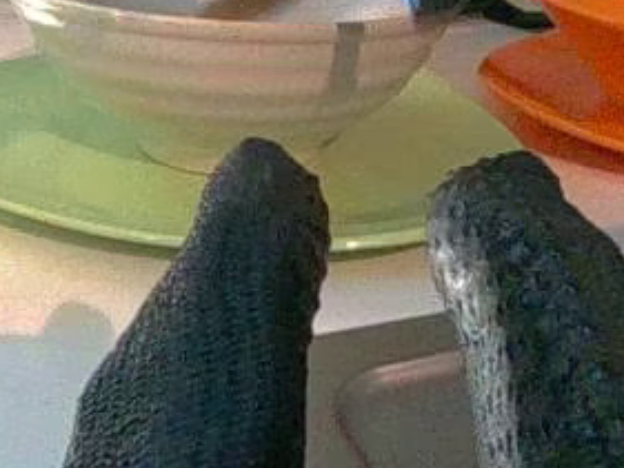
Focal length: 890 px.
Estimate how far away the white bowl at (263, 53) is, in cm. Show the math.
True span ≈ 12.1 cm
Edges: (43, 53), (429, 53)
Apparent span = 429 − 43 = 386 px
Depth = focal length × true span ÷ apparent span = 890 × 12.1 ÷ 386 = 27.9 cm
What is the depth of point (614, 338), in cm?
6.8
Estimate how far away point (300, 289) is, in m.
0.08
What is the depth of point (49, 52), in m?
0.28
